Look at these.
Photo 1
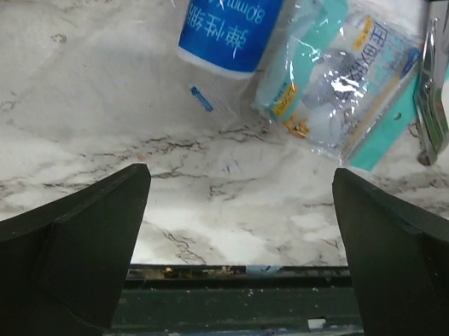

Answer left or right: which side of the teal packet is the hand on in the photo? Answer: left
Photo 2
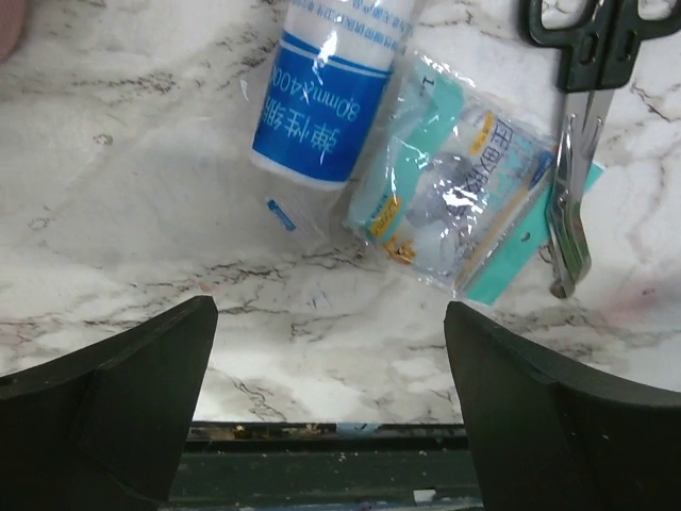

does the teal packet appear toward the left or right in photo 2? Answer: right
